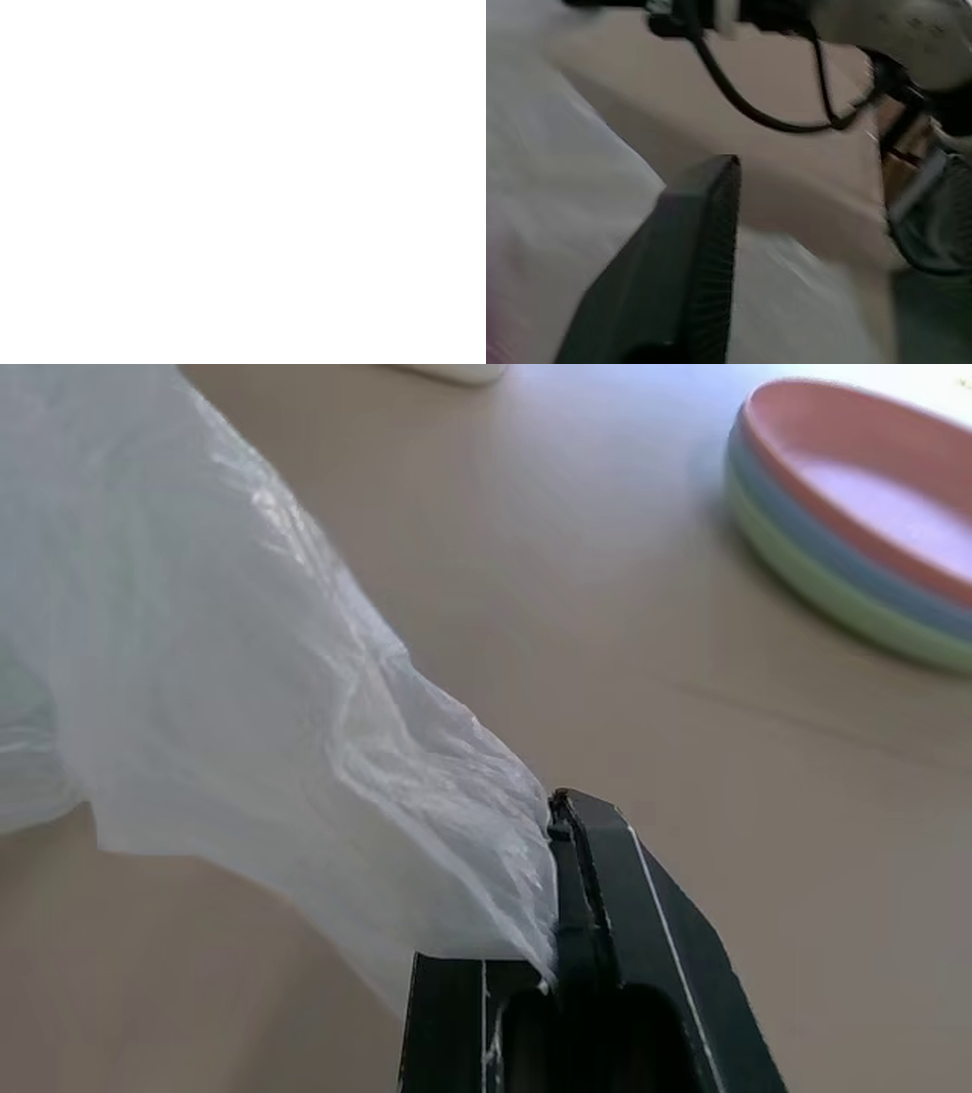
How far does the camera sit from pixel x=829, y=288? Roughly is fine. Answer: 32 cm
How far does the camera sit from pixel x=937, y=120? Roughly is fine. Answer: 34 cm
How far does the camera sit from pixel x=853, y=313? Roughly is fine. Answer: 31 cm
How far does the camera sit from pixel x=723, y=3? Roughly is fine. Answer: 29 cm
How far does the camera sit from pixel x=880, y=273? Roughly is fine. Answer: 36 cm
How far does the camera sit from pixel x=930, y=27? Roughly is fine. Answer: 28 cm
